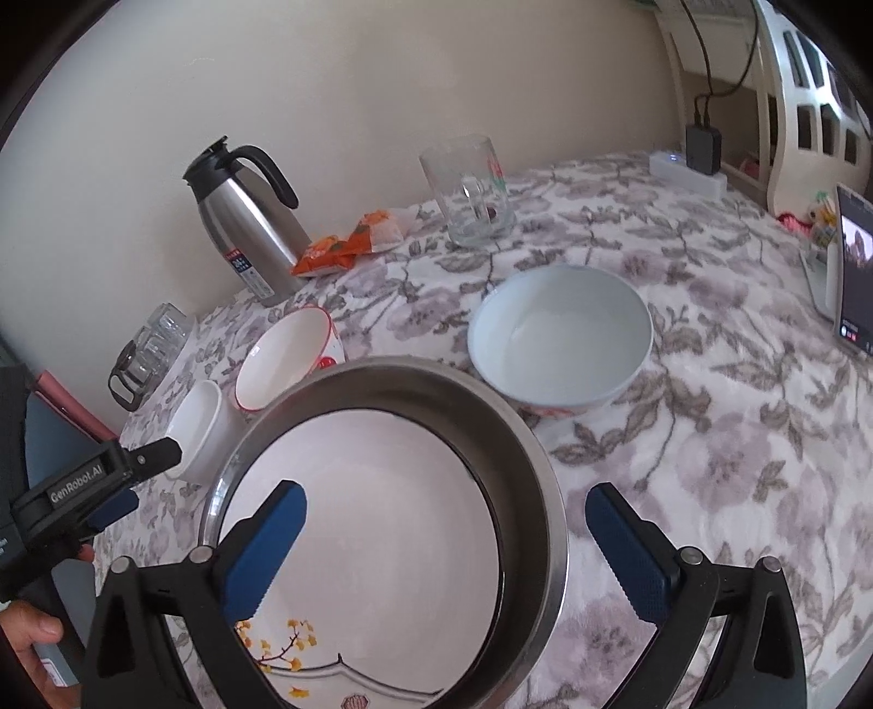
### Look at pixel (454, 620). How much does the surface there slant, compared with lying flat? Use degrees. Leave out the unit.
25

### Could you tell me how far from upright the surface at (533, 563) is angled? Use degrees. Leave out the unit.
87

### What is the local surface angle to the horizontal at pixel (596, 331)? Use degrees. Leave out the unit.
25

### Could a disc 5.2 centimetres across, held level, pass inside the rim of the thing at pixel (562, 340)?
yep

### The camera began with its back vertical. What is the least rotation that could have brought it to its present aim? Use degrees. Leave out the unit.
45

